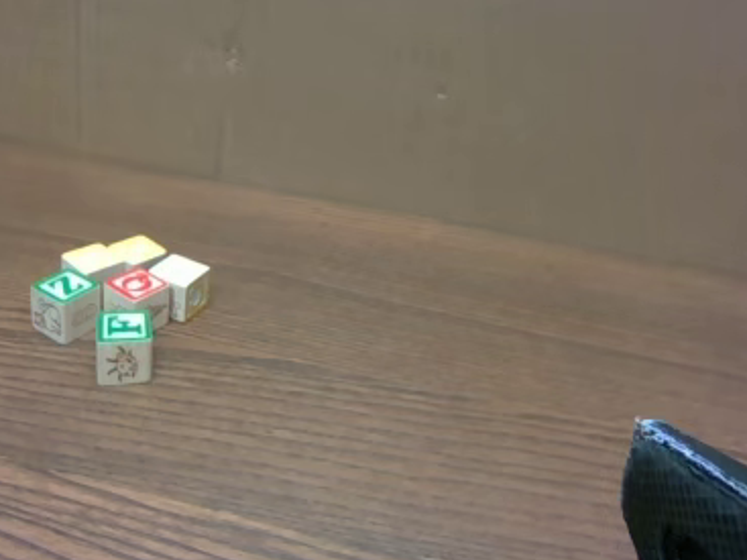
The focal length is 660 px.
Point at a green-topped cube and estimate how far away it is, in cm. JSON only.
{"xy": [125, 341], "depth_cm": 37.0}
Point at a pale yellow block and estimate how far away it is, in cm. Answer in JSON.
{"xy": [137, 249], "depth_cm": 46.2}
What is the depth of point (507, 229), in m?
0.649
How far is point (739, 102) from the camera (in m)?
0.573
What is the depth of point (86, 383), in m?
0.376
